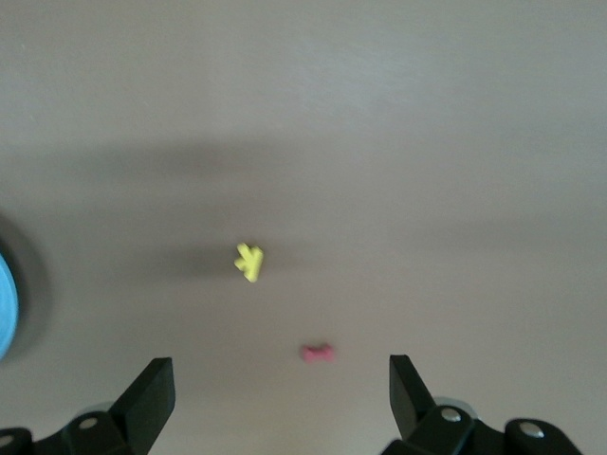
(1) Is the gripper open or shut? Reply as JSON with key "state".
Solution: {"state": "open"}
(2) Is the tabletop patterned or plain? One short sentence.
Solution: The tabletop is plain grey with soft shadows across it.
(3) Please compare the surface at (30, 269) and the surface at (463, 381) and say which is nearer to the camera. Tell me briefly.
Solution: The surface at (30, 269), it seems.
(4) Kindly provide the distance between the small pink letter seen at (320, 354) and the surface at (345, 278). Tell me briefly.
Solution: Close to 93 mm.
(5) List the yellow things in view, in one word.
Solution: Letter
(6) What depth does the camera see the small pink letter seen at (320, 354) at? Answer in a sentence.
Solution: It's 406 mm away.
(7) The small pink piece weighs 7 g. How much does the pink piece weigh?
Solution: 7 g
